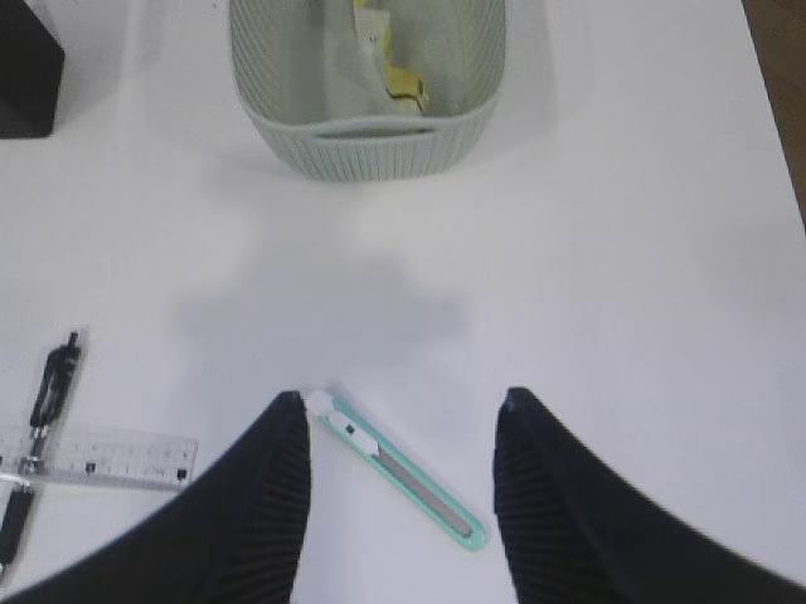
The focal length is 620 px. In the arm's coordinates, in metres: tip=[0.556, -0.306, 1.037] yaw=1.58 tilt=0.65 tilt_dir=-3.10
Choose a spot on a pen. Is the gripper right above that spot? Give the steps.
Pen: at (63, 359)
Going straight down, the gripper lands at: (403, 414)
Offset right in the image ~ -0.200 m
Offset up in the image ~ 0.034 m
Image right, in the arm's axes = (cos(yaw), sin(yaw)) = (cos(1.58), sin(1.58)) = (-0.009, 1.000)
Image up, in the arm's axes = (-sin(yaw), cos(yaw)) = (-1.000, -0.009)
Move = offset right * image right + offset up * image up = -0.200 * (-0.009, 1.000) + 0.034 * (-1.000, -0.009) = (-0.032, -0.200) m
Target = tip + move = (0.556, -0.306) + (-0.032, -0.200) = (0.524, -0.506) m
Distance to move = sqrt((-0.032)**2 + (-0.200)**2) = 0.203 m
Lined up (within 0.02 m)? 0.203 >= 0.02, so no
